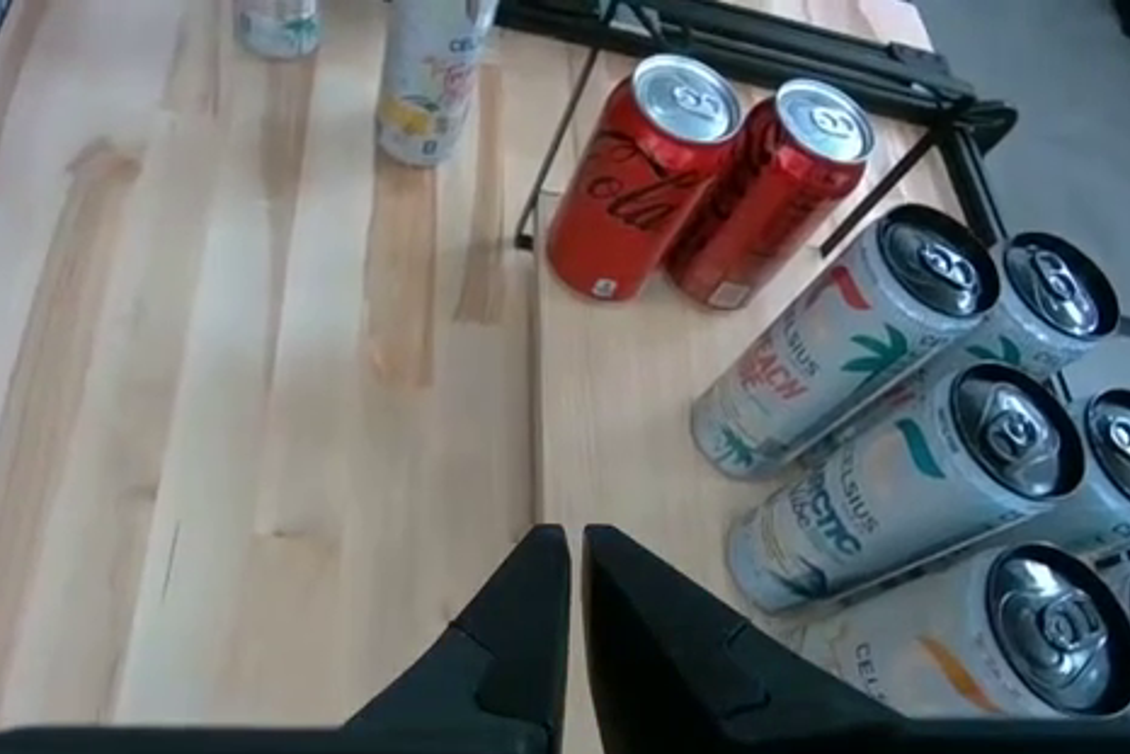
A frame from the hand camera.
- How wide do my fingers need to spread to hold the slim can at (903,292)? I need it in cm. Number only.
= 5
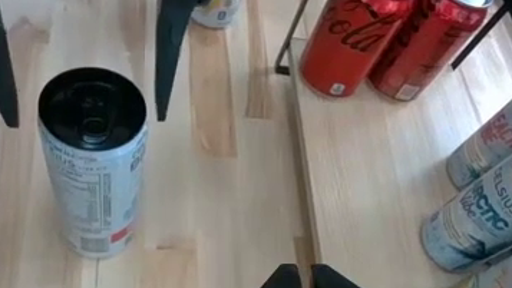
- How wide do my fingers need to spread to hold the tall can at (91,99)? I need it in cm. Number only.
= 5
